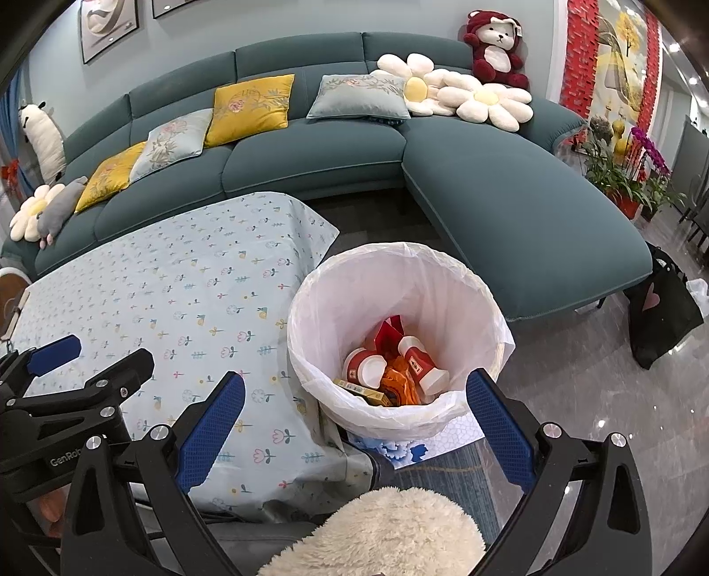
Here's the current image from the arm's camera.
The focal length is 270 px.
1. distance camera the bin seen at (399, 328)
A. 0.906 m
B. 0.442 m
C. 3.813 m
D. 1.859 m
B. 0.442 m
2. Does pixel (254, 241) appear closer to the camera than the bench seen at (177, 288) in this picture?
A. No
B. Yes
A. No
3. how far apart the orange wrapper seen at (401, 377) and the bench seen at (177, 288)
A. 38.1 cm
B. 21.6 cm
A. 38.1 cm
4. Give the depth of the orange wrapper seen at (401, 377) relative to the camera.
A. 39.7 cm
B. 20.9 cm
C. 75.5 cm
A. 39.7 cm
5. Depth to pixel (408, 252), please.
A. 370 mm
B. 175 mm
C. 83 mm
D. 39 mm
A. 370 mm
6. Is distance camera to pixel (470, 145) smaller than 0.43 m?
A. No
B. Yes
A. No
